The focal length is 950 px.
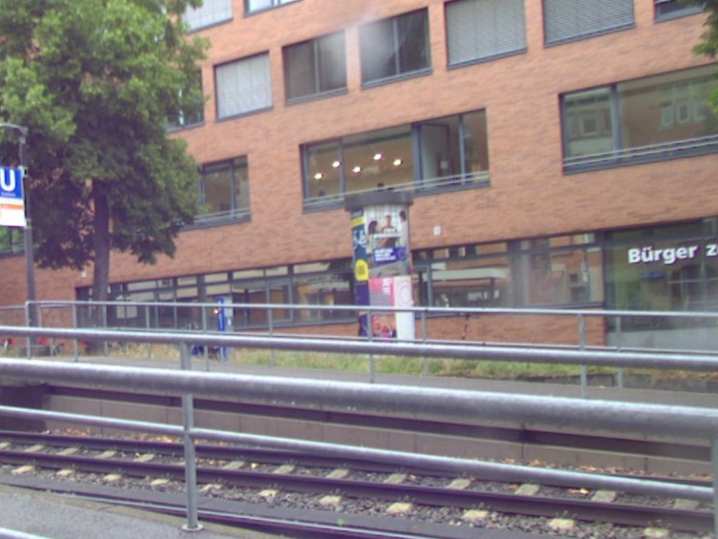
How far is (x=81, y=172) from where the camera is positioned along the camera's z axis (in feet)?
68.8

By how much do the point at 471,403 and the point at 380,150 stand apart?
22.7 metres

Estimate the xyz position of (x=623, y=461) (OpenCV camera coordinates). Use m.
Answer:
(2.59, 1.90, 10.46)

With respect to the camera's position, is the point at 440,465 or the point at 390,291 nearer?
the point at 440,465

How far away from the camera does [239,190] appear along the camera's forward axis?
38472 millimetres

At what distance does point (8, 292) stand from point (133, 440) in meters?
26.7

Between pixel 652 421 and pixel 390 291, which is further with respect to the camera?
pixel 390 291

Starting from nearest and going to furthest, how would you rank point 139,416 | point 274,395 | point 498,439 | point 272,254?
point 498,439 < point 274,395 < point 139,416 < point 272,254

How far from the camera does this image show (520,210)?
93.8 feet

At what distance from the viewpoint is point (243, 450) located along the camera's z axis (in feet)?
39.3

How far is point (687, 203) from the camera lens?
88.4 feet

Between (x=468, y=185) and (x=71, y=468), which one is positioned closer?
(x=71, y=468)

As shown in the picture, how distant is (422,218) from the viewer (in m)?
29.8

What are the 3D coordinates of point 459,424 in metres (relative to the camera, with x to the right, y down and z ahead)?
(1.09, 1.72, 11.28)

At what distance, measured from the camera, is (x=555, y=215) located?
92.7 ft

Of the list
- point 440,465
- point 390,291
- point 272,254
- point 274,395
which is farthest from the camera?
point 272,254

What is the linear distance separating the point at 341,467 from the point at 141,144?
1485cm

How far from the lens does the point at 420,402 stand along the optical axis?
11.4 metres

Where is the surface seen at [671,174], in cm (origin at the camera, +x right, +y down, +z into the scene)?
(769, -230, 2717)

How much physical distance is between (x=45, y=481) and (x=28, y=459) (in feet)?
3.83

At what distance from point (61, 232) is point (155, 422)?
39.6 ft

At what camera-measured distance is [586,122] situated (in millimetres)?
31965

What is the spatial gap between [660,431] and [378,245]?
1320 centimetres
